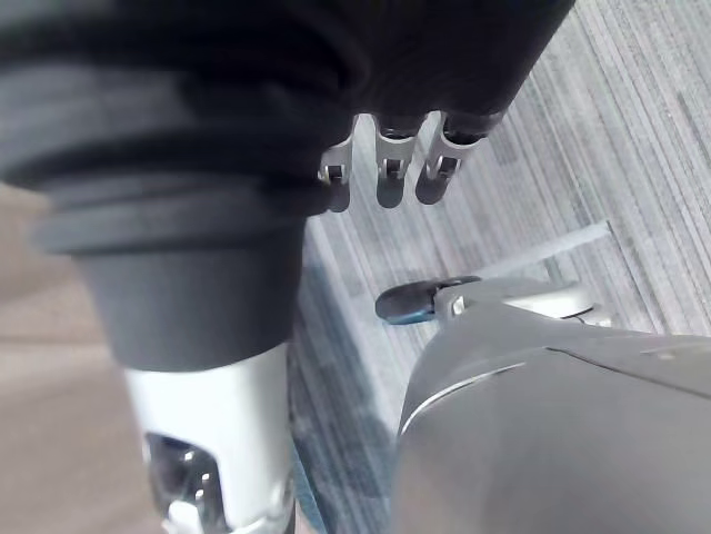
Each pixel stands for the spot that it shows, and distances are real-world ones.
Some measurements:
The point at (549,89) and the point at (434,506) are 64.7 cm apart.
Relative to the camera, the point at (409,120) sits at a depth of 11.4 cm.
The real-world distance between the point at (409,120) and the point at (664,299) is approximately 60.8 cm.
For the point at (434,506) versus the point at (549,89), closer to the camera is the point at (434,506).
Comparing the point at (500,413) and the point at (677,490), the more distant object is the point at (500,413).
